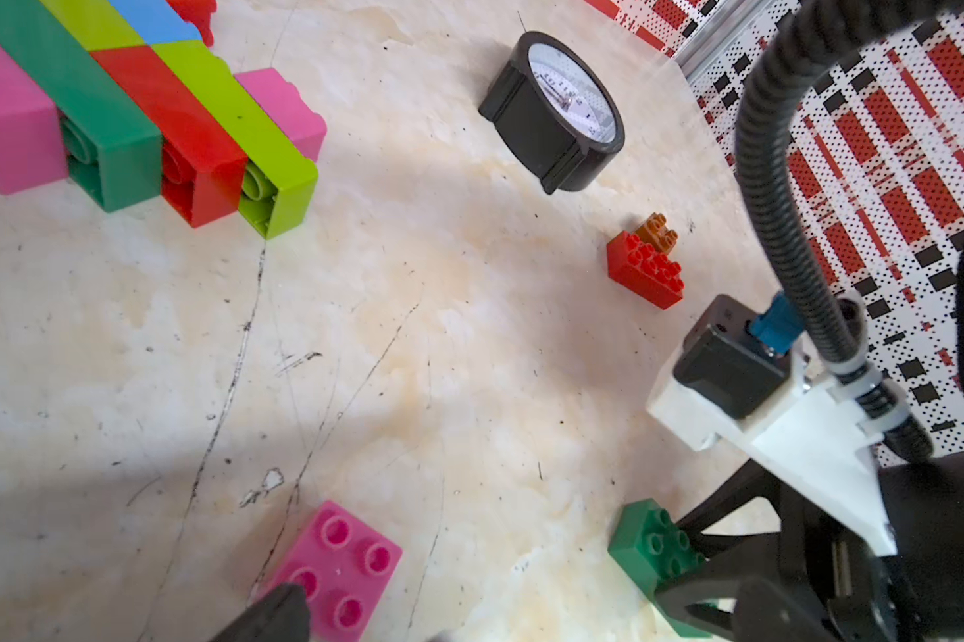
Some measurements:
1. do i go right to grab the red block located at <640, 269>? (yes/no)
yes
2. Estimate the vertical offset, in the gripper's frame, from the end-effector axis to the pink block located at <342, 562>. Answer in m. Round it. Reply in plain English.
In the tool frame, the vertical correction needed to align with the pink block located at <342, 562> is 0.03 m down.
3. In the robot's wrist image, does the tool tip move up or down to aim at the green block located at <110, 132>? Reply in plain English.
Go up to aim at the green block located at <110, 132>.
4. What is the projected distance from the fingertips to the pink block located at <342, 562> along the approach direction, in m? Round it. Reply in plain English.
0.04 m ahead.
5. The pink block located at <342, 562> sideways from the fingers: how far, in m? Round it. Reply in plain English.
It's 0.06 m left.
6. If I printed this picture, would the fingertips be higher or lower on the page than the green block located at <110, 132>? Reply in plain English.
In the picture, the fingertips appear lower than the green block located at <110, 132>.
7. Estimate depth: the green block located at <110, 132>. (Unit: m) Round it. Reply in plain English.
Approximately 0.14 m.
